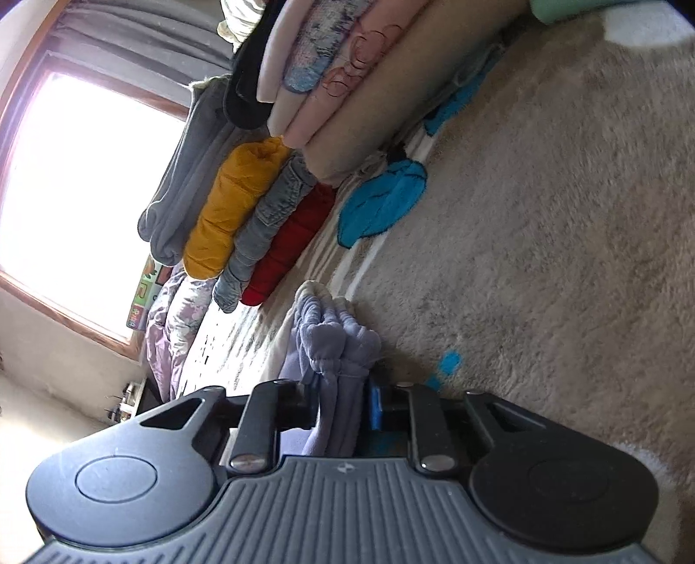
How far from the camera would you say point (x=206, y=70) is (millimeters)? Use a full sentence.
The camera sees point (x=206, y=70) at a depth of 1285 mm.
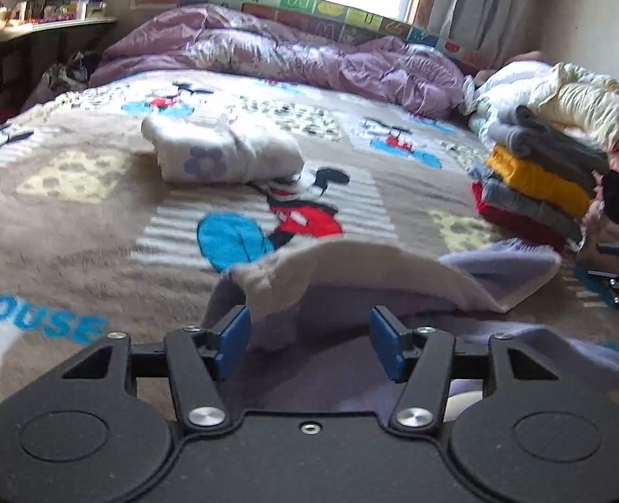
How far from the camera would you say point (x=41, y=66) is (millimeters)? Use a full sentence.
The camera sees point (x=41, y=66) at a depth of 1330 mm.
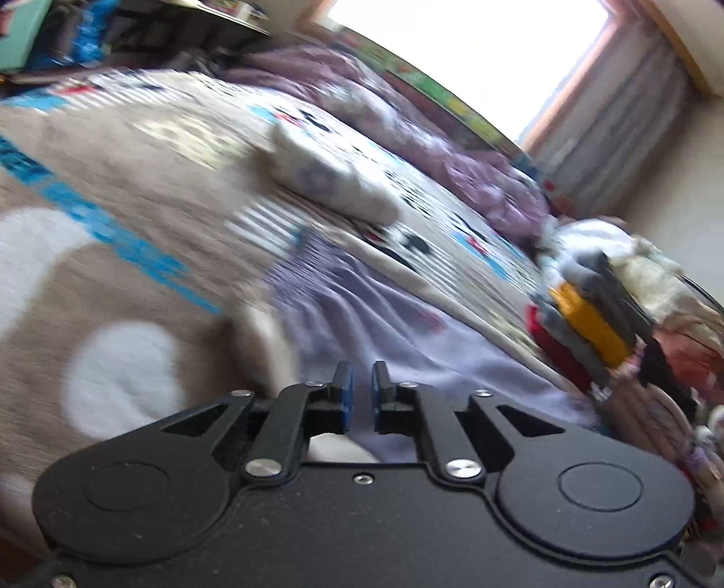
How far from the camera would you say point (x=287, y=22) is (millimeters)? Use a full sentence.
The camera sees point (x=287, y=22) at a depth of 1360 mm.
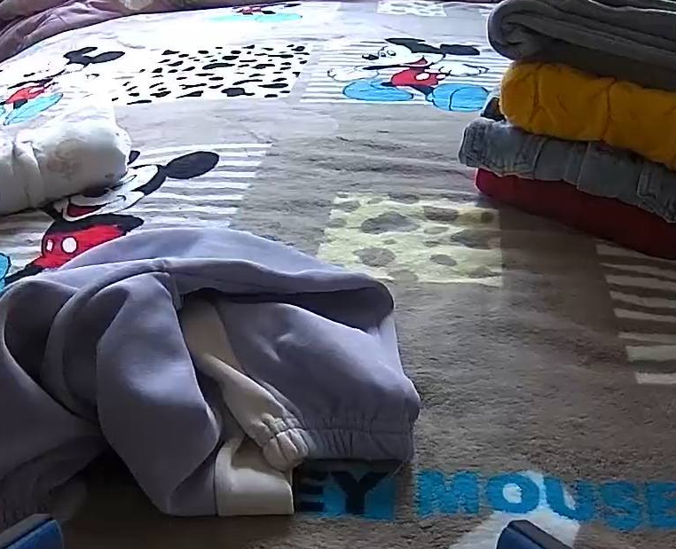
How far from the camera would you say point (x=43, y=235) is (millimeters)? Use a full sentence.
The camera sees point (x=43, y=235) at a depth of 553 mm.
